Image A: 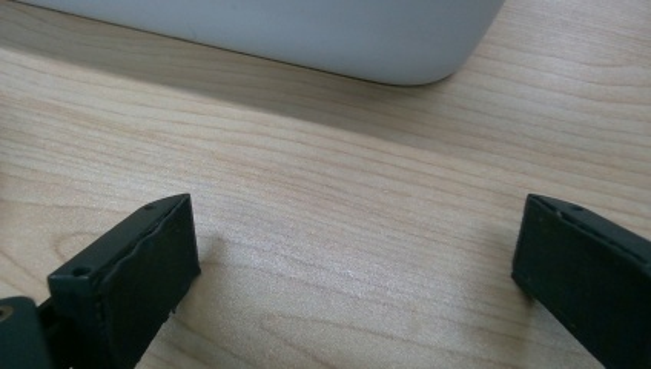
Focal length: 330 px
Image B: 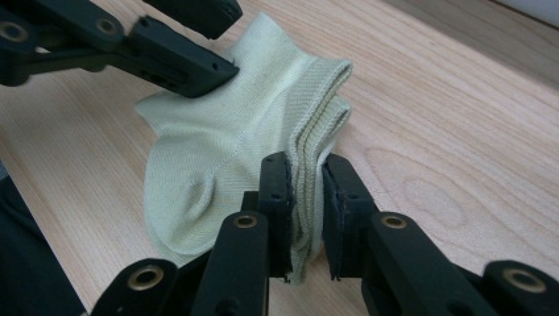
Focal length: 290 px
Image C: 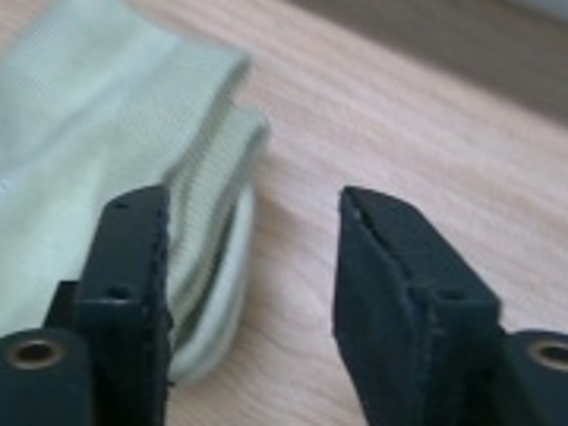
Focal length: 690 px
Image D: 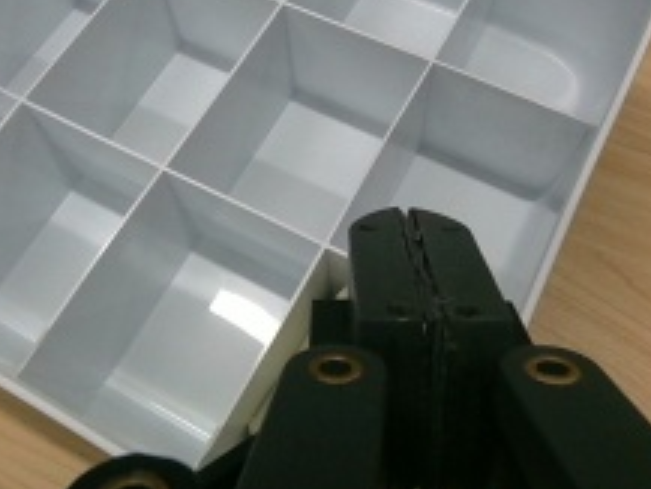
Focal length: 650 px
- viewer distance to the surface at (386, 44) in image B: 13.4 cm
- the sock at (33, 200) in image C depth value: 14.3 cm
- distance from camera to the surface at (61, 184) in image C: 14.3 cm
